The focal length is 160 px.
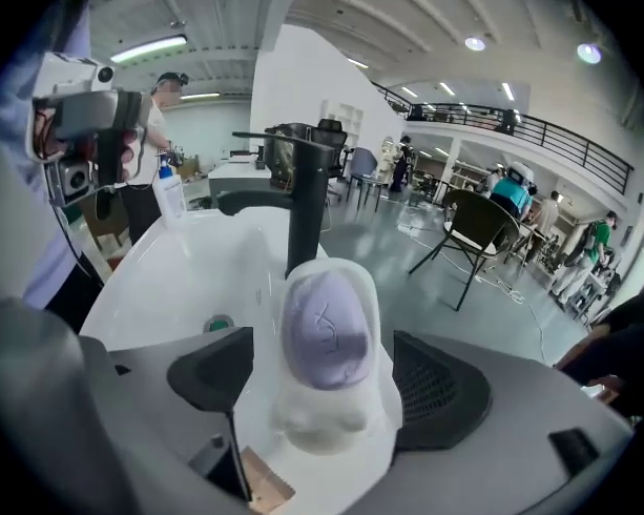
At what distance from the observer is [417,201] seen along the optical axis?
9.668 feet

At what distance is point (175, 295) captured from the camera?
0.177 m

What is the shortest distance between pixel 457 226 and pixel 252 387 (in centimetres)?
115.6

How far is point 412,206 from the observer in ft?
9.352

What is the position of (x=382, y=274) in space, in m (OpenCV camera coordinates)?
(0.412, 0.118, 1.039)

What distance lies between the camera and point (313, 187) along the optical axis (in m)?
0.157

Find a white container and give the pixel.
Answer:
[333,424]

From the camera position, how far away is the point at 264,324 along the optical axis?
17.5 centimetres

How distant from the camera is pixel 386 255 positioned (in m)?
1.230

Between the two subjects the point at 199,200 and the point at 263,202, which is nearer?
the point at 263,202

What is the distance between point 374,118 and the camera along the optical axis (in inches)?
128.68

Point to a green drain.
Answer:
(220, 325)

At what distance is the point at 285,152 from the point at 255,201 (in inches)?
43.82

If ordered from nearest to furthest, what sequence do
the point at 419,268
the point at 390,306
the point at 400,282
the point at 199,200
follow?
the point at 390,306
the point at 400,282
the point at 419,268
the point at 199,200

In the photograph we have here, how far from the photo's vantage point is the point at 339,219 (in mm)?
1695

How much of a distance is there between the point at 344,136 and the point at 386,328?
7.868 ft

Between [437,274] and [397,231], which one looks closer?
[437,274]

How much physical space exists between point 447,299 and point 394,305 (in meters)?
0.453

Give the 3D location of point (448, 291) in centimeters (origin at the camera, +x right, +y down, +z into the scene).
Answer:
(91.5, 25.1, 97.6)
